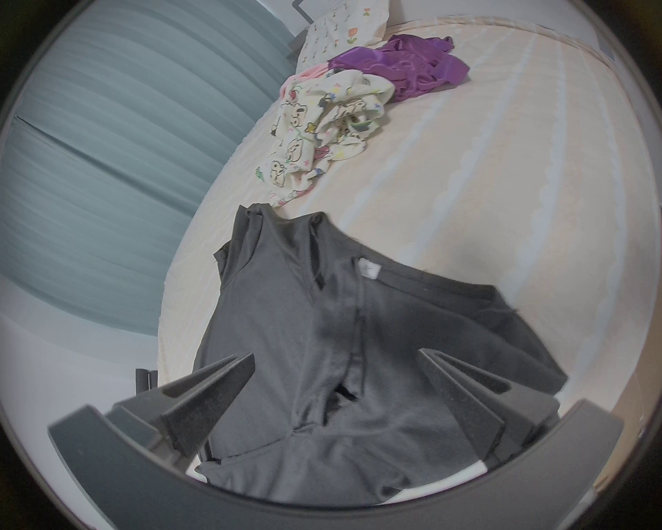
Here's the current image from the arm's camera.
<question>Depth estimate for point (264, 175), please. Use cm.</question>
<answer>approx. 28.0cm</answer>
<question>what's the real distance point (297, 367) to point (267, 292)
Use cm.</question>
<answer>approx. 10.2cm</answer>
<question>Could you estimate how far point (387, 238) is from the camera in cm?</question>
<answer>approx. 15.6cm</answer>
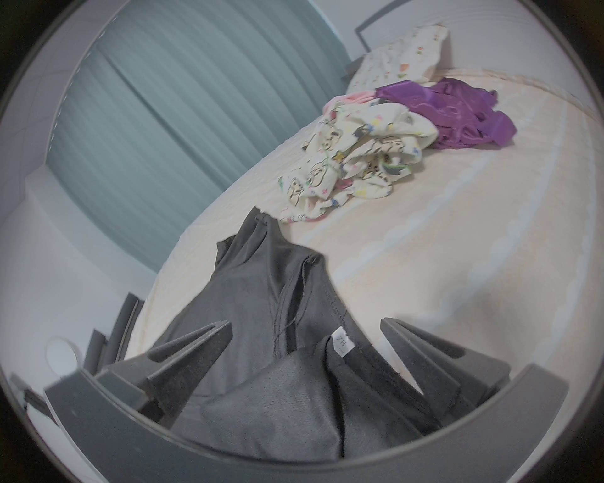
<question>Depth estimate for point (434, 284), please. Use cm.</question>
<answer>approx. 9.9cm</answer>
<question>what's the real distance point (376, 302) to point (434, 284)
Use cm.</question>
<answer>approx. 4.8cm</answer>
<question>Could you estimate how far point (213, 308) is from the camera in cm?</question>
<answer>approx. 23.5cm</answer>
